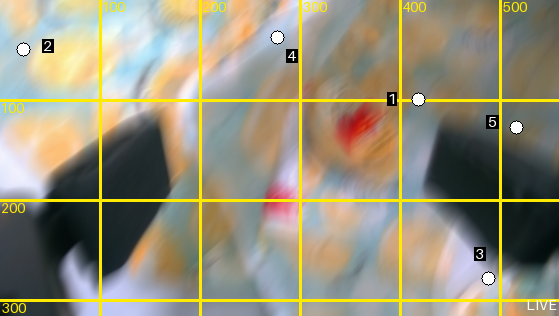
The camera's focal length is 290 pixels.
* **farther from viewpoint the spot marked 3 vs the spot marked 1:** spot marked 1
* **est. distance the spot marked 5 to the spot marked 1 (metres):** 0.079
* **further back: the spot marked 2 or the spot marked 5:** spot marked 5
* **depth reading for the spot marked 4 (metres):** 0.118
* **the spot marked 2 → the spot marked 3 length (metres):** 0.363
